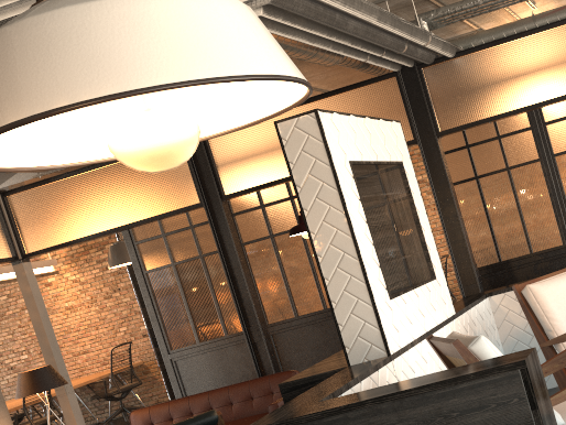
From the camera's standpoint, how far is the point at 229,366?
973 cm

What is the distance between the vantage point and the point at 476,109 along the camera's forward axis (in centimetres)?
749

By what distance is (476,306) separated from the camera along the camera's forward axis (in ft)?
21.0

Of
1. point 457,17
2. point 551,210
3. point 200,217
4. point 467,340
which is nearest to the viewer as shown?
point 467,340

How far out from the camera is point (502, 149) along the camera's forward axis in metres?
8.44

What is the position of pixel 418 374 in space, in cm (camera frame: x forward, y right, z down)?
(499, 71, 88)

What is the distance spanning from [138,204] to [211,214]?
680 millimetres

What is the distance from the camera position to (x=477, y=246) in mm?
8603

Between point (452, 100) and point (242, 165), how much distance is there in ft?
6.25

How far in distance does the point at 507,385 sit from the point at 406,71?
15.7 feet

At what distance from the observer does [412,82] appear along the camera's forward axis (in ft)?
25.2

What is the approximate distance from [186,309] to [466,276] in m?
3.33

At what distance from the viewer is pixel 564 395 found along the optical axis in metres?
3.79

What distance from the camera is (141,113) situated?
1069mm

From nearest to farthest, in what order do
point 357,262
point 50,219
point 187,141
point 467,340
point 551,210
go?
point 187,141, point 467,340, point 357,262, point 551,210, point 50,219

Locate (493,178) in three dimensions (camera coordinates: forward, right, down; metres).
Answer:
(8.50, 1.91, -0.34)

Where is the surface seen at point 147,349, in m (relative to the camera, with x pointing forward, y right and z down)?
(14.50, -1.87, 2.02)

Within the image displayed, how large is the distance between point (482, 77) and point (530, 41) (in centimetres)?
48

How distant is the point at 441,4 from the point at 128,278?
8.27m

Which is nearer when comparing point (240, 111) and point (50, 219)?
point (240, 111)

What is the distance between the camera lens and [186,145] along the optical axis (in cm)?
109

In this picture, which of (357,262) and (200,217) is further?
(200,217)
